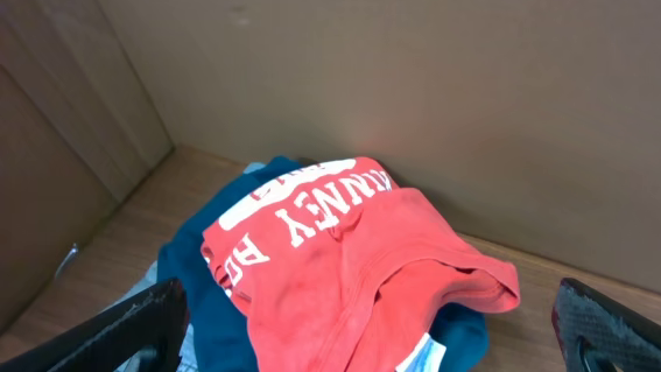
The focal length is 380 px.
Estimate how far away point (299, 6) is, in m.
0.307
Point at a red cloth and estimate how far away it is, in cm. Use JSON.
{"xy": [340, 261], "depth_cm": 30.9}
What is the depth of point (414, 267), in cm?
27.8
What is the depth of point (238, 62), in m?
0.381
